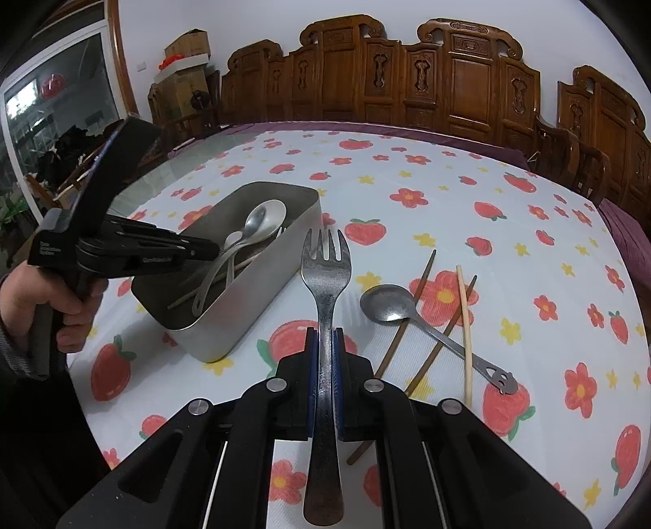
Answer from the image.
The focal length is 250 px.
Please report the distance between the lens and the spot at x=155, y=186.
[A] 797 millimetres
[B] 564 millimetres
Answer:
[B]
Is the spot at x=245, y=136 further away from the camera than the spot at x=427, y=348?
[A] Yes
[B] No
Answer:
[A]
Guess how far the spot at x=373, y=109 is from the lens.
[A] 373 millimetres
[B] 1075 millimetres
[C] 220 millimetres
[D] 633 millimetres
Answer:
[B]
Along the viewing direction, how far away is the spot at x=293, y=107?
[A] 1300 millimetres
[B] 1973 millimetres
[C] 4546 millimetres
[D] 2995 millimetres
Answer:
[A]
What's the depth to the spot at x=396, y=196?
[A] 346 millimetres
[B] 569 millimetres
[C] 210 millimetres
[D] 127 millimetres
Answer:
[A]
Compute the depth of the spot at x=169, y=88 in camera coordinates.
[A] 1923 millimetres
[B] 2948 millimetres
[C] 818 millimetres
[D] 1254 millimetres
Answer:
[D]
